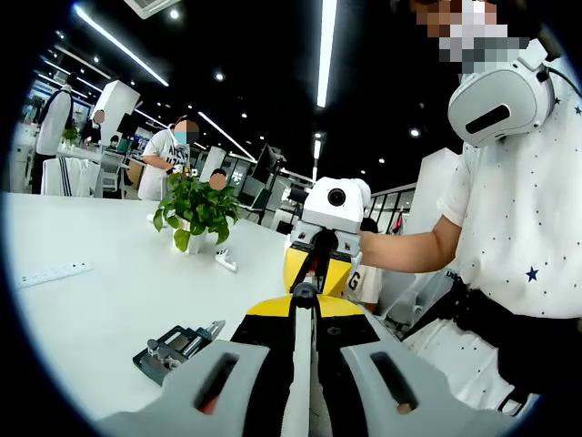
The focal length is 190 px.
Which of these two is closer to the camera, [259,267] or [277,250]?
[259,267]

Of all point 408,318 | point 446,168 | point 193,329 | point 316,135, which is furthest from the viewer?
point 316,135

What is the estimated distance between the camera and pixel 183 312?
0.342 m

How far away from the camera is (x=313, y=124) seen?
3.669 m

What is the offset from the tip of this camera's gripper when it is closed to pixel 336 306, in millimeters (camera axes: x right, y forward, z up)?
(16, -22, 8)

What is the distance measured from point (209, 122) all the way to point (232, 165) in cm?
159.0

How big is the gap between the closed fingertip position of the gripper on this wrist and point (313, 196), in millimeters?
155

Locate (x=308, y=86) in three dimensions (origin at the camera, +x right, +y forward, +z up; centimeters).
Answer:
(13.9, 257.6, 202.4)

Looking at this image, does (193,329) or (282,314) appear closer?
(282,314)

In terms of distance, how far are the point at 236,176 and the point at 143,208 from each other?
4945 millimetres

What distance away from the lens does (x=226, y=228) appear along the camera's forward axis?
0.725m

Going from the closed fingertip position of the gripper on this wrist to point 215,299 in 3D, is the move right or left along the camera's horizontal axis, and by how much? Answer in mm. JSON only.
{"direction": "left", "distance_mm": 240}

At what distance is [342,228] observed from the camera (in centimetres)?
24.0

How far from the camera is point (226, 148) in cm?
577.0

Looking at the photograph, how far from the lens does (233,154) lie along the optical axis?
558.5cm

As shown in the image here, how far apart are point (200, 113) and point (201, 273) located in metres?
5.191

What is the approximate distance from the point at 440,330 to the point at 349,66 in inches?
108.75

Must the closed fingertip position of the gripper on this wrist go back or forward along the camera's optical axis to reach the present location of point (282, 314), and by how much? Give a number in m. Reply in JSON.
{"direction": "back", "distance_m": 0.028}

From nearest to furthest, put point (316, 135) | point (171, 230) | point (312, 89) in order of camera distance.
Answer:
1. point (171, 230)
2. point (312, 89)
3. point (316, 135)

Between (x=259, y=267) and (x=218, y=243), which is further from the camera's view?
(x=259, y=267)

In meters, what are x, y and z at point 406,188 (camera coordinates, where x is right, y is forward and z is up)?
(2.413, 3.874, 0.553)

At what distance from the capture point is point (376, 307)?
3.804 feet

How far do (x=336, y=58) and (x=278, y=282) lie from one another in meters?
2.585

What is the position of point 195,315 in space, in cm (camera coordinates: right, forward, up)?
(-24.7, 35.5, -24.1)

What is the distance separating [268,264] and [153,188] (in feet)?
3.835

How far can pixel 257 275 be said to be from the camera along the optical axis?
0.731 m

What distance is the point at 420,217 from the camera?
2.307m
